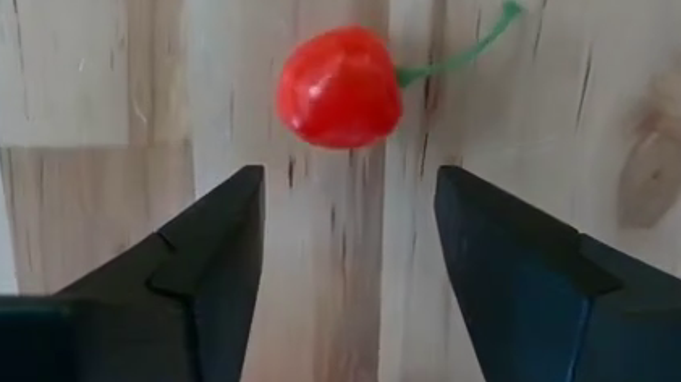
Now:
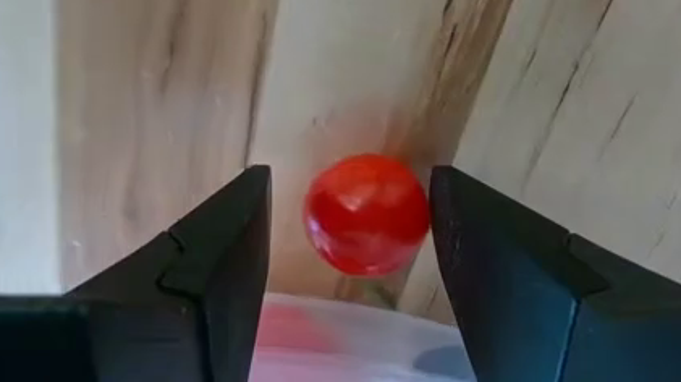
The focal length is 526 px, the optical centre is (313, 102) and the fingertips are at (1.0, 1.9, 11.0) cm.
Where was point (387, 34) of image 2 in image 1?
[291, 252]
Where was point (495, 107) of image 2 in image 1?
[399, 291]
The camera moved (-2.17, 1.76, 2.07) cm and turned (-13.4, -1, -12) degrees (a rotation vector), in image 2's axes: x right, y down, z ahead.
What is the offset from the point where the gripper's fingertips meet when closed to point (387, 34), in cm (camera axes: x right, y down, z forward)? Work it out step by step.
Match in image 1: (291, 252)
Lens distortion: small
Corrected for the turn = (291, 252) rotated by (13.4, 1, 12) degrees = (284, 119)
Shift in x = 284 - 387 = -103 px
Pixels from centre = 284 - 313 = -29 px
Depth = (focal length · move right - pixels from centre · move ahead) / shift = (526 · (-2.17) - (-29) · 2.07) / (-103) = (-1141.42 - (-60.03)) / (-103) = -1081.39 / (-103) = 10.5 cm
Right of the camera = (x - centre x) · depth / focal length = (387 - 313) · 10.5 / 526 = 1.5 cm
Down from the camera = (y - centre y) · depth / focal length = (34 - 102) · 10.5 / 526 = -1.4 cm
From the fingertips = (right, down, depth) - fingertips = (1.5, -1.4, 10.5) - (1.0, 1.9, 11.0) = (0.5, -3.3, -0.5) cm
Would closing now pinch that exact spot? no
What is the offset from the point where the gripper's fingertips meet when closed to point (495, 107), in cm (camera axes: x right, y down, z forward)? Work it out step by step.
Match in image 1: (399, 291)
Lens distortion: small
Corrected for the turn = (399, 291) rotated by (13.4, 1, 12) degrees = (377, 175)
Shift in x = 377 - 495 = -118 px
Pixels from centre = 377 - 313 = 64 px
Depth = (focal length · move right - pixels from centre · move ahead) / shift = (526 · (-2.17) - 64 · 2.07) / (-118) = (-1141.42 - 132.48) / (-118) = -1273.9 / (-118) = 10.8 cm
Right of the camera = (x - centre x) · depth / focal length = (495 - 313) · 10.8 / 526 = 3.7 cm
Down from the camera = (y - centre y) · depth / focal length = (107 - 102) · 10.8 / 526 = 0.1 cm
From the fingertips = (right, down, depth) - fingertips = (3.7, 0.1, 10.8) - (1.0, 1.9, 11.0) = (2.7, -1.8, -0.2) cm
Would closing now pinch that exact spot? maybe
